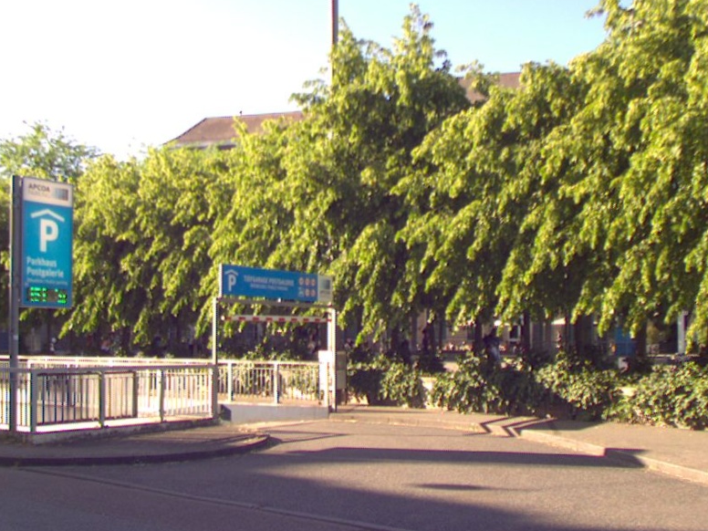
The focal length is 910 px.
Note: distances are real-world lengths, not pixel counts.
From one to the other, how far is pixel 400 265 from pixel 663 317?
5.31 m

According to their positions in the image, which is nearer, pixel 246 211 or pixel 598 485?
pixel 598 485

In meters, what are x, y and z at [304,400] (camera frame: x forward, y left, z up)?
(23.28, 1.29, -3.39)

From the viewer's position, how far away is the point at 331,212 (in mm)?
20025

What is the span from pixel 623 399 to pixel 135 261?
16.0 metres

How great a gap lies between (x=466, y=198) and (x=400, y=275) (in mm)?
2310

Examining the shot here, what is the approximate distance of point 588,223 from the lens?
15815 mm

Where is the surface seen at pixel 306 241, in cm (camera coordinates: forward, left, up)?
(2086, 113, 53)

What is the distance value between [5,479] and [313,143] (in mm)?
13914

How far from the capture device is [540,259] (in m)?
16.3

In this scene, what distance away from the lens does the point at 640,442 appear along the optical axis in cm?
1344

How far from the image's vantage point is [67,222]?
14.4m

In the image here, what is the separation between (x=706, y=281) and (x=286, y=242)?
34.5ft

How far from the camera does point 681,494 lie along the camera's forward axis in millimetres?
9710

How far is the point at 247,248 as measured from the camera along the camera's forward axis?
23.2 metres

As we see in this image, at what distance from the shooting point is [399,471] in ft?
36.8

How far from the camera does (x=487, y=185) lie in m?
17.5

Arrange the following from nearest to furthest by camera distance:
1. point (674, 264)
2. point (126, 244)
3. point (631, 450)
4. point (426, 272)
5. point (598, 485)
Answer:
1. point (598, 485)
2. point (631, 450)
3. point (674, 264)
4. point (426, 272)
5. point (126, 244)

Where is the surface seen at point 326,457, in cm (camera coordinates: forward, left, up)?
(1246, 40, -258)

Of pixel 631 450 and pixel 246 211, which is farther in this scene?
pixel 246 211

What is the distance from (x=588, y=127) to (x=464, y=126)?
2788mm

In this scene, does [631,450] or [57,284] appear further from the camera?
[57,284]

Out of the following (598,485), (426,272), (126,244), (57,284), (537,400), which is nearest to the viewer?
(598,485)
